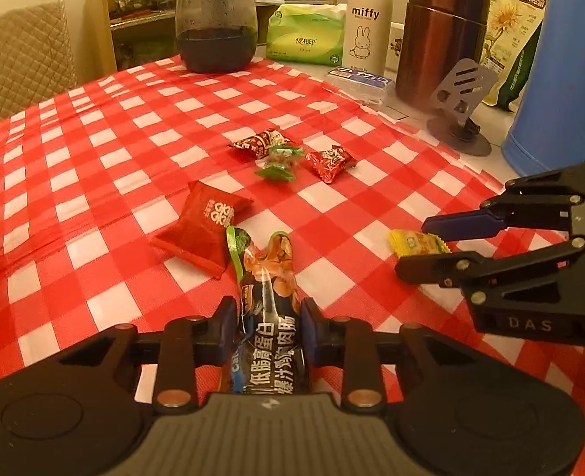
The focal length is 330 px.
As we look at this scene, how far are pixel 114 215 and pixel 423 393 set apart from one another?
22.4cm

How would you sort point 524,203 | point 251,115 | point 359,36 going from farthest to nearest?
point 359,36 → point 251,115 → point 524,203

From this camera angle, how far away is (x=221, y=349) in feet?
0.316

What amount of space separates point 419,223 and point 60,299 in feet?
0.825

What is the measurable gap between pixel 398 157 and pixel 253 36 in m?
0.306

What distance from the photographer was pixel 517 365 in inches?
5.88

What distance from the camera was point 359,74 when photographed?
0.377 metres

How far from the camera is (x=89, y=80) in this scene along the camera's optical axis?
0.971 m

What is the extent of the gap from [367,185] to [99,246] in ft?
0.678

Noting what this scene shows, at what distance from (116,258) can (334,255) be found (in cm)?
14.0

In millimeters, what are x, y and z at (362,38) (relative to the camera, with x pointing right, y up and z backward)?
(103, 279, -390)

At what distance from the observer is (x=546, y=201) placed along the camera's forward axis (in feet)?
0.468

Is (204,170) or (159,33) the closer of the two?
(204,170)

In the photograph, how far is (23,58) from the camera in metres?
0.619

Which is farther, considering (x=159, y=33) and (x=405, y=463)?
(x=159, y=33)

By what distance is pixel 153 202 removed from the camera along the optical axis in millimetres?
224

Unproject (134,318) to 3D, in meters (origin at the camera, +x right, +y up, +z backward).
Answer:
(-0.086, -0.045, -0.160)

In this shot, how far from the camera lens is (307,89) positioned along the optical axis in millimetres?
376

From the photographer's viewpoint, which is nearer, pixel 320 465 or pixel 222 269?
pixel 320 465

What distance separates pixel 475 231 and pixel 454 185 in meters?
0.102

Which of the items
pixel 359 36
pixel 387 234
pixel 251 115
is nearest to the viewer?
pixel 387 234

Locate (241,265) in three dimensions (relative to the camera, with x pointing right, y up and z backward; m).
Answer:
(-0.028, -0.015, -0.175)

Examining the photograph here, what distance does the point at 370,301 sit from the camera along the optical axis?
0.595 ft
